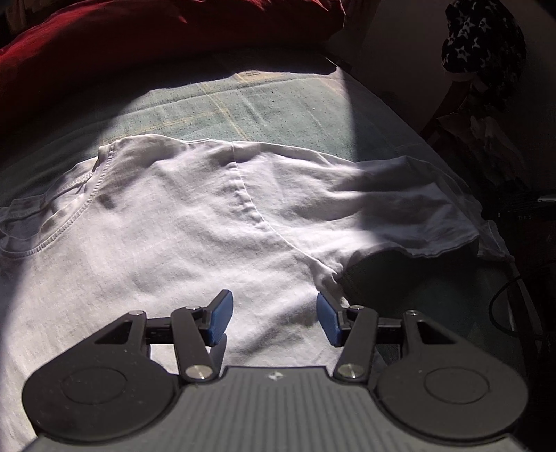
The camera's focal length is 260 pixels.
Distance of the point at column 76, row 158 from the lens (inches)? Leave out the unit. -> 8.5
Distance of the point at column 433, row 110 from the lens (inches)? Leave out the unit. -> 41.6
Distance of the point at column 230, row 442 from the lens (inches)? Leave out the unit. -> 1.5
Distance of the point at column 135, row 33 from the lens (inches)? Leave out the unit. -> 10.5
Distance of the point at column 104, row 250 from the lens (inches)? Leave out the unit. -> 7.0
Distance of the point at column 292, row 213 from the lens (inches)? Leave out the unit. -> 9.1
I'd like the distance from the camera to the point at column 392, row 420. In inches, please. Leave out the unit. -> 1.6
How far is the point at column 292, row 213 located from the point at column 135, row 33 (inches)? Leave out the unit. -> 14.8
